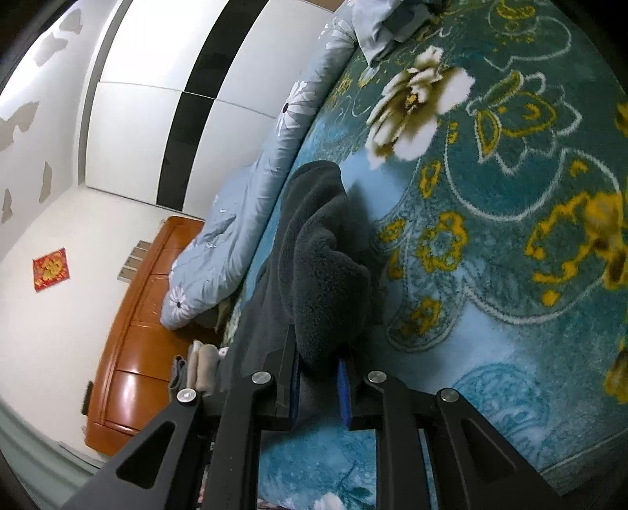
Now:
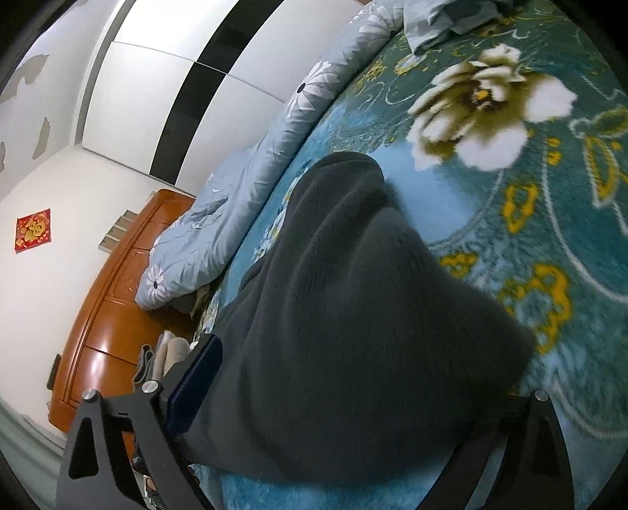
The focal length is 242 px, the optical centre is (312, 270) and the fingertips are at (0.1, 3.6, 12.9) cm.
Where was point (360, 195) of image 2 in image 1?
[317, 193]
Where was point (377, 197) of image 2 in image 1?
[330, 192]
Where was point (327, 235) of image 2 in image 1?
[295, 229]
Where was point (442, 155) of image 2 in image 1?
[386, 155]
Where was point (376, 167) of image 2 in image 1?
[334, 169]
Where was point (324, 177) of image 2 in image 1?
[297, 184]
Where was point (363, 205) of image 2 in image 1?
[318, 201]
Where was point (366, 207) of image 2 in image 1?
[320, 202]
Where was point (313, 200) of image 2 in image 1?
[290, 205]
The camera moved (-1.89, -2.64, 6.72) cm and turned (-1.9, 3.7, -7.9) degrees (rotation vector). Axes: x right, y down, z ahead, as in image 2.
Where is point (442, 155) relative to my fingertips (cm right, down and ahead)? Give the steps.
Same point in image 1: (386, 155)
Lens distortion: too large to triangulate
Depth by eye ≈ 13.6 cm
Right of the camera ≈ 9.0 cm
Down from the camera ≈ -7.9 cm
From the fingertips = (right, down, depth) − fingertips = (9.0, -7.9, 13.6) − (0.1, 3.6, 12.9) = (8.9, -11.5, 0.7) cm
Between the fingers? no
